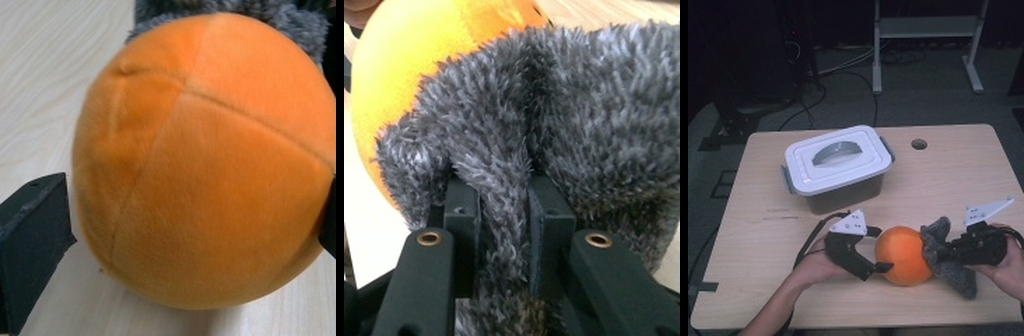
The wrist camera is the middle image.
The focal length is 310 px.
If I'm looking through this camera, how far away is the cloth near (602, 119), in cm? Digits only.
8.3
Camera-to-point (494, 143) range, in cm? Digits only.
8.1
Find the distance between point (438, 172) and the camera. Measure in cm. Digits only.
8.3
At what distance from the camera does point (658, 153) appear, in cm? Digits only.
8.2
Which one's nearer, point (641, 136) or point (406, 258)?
point (406, 258)
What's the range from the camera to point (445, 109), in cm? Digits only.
7.9
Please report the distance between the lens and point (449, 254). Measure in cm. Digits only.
6.1
